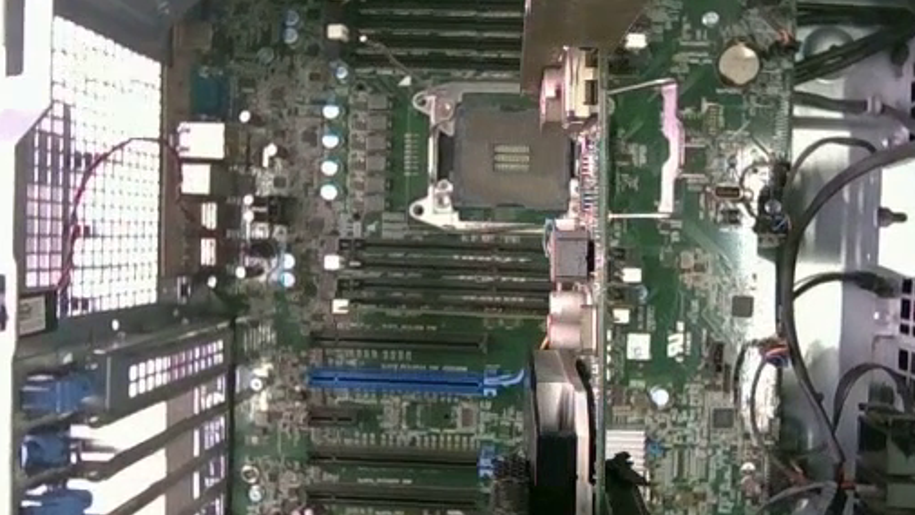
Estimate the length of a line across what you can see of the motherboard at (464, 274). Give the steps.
True size ≈ 29.2 cm
Opposite edges: (208, 278), (773, 271)
Size in the image = √((773 − 208)² + (278 − 271)²) = 565 px
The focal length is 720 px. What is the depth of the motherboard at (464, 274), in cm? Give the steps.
Depth = focal length × true size / size in the image = 720 × 29.2 / 565 = 37.2 cm
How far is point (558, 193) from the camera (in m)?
0.366
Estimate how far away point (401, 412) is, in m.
0.373
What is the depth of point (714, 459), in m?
0.371
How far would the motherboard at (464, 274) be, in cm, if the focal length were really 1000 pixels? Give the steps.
Depth = focal length × true size / size in the image = 1000 × 29.2 / 565 = 51.7 cm
